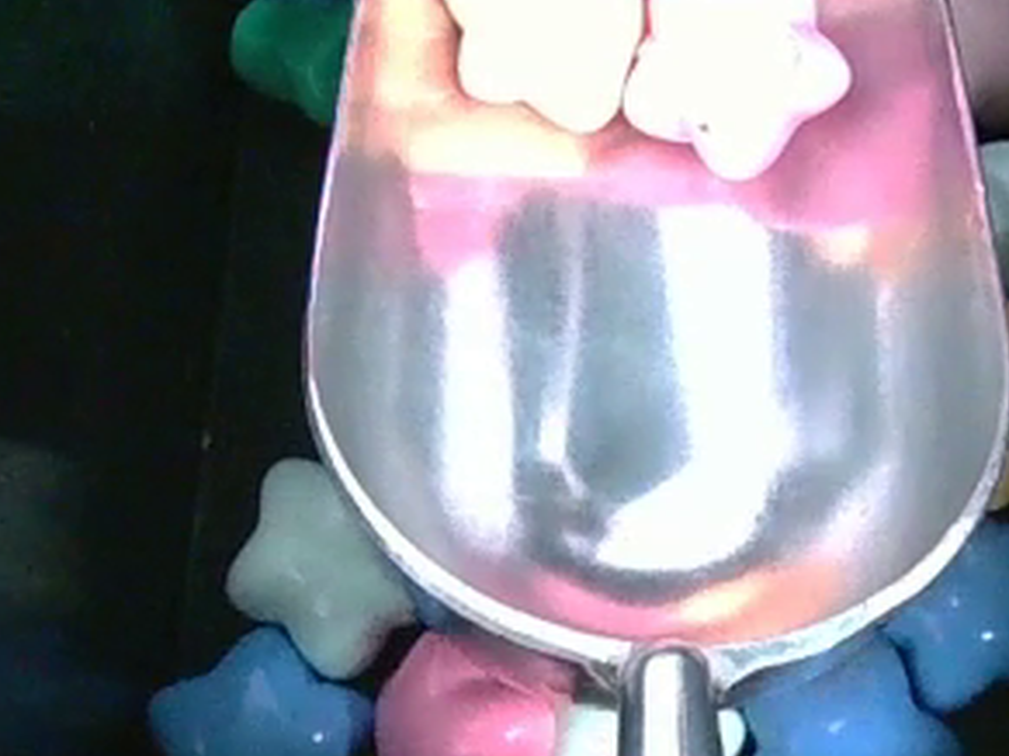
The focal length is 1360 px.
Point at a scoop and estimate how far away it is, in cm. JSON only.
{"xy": [657, 414], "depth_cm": 11.2}
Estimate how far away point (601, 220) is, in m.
0.123
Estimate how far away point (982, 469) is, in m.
0.105
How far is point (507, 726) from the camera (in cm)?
13.6
